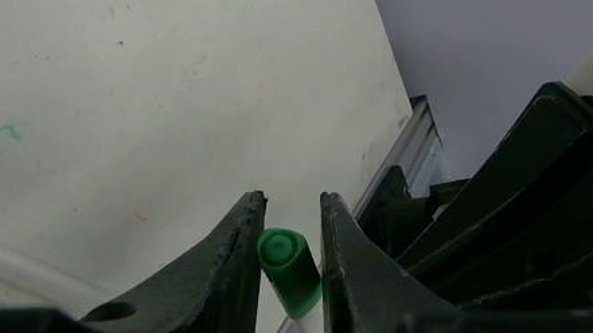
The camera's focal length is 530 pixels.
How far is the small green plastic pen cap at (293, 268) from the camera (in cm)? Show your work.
Real span ≈ 1.2 cm
Edges: (271, 280), (312, 259)
Span in the image = √((312 - 271)² + (280 - 259)²) = 46 px
Distance from the camera = focal length · real span / span in the image = 530 · 1.2 / 46 = 13.8 cm
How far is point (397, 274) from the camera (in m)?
0.089
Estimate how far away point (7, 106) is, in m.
0.261
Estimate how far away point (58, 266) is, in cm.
26.7
